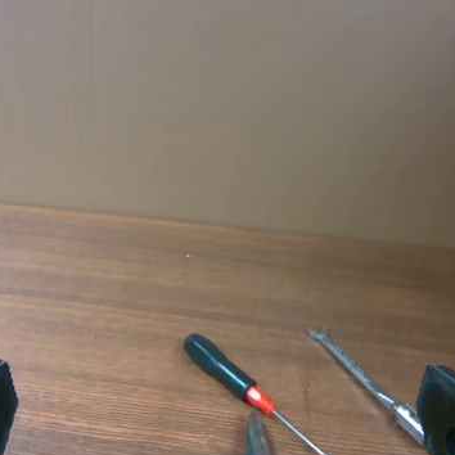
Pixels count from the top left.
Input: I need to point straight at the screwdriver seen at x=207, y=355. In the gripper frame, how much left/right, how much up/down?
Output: 0.9cm left; 17.3cm down
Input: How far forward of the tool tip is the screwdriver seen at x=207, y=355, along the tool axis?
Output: 20.7cm
